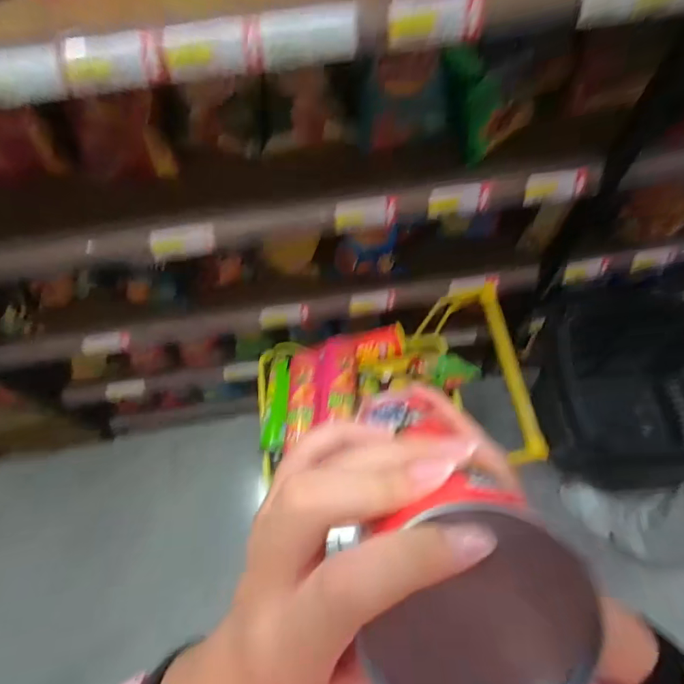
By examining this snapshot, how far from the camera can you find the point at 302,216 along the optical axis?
85.1 cm

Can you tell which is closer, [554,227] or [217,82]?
[217,82]

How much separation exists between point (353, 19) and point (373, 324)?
77.3 centimetres

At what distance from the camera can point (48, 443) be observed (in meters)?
1.315

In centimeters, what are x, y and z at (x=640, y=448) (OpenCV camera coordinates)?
(93.2, 33.3, 139.3)

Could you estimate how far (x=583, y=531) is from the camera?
1223mm

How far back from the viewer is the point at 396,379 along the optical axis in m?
0.836

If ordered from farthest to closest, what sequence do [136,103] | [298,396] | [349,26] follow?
[298,396] → [136,103] → [349,26]

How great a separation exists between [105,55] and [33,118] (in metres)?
0.296

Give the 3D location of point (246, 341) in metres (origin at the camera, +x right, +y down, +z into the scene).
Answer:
(-0.226, -0.001, 1.060)

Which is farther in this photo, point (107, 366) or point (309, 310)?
point (107, 366)

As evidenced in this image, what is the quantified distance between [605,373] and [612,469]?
346 millimetres

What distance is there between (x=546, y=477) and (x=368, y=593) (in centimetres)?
133.1

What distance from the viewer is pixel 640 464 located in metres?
1.413

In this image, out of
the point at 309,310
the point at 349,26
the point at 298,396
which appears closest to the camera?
the point at 349,26

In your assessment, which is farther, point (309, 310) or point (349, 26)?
point (309, 310)

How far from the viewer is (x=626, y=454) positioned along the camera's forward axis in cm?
143.5

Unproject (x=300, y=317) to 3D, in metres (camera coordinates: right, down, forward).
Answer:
(-0.085, -0.051, 0.924)

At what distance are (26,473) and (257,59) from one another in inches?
56.74

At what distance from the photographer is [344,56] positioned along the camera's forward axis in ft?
1.471

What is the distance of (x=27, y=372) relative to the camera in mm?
1030

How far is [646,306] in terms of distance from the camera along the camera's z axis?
1257mm

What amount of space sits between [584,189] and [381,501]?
72.3cm
